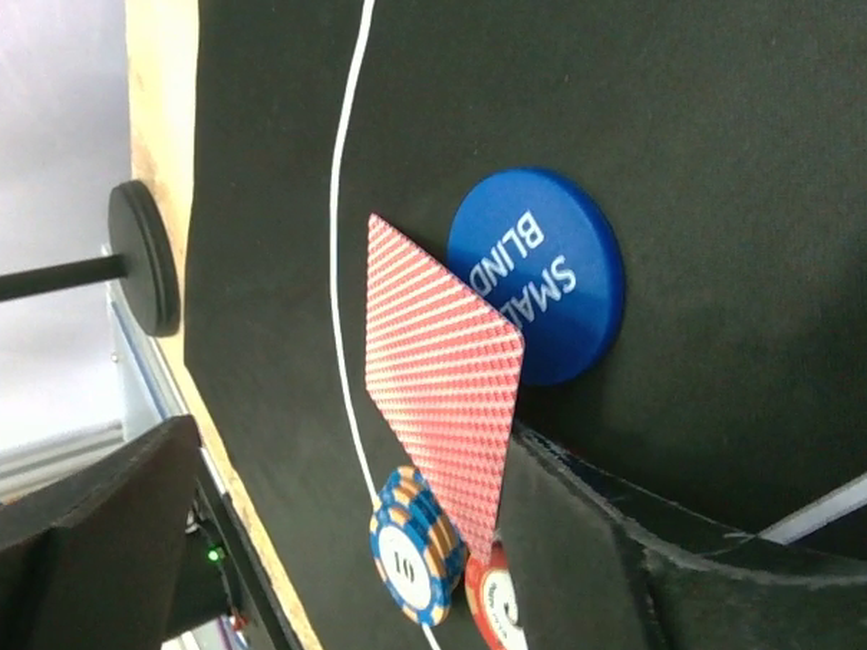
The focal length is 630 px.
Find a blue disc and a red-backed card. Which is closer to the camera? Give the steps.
Blue disc: pixel (534, 254), depth ≈ 13.4 cm
Red-backed card: pixel (442, 343), depth ≈ 15.4 cm
Comparison: 13.4 < 15.4
Closer: blue disc
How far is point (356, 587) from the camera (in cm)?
27.8
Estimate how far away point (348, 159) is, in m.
0.195
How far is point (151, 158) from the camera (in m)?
0.381
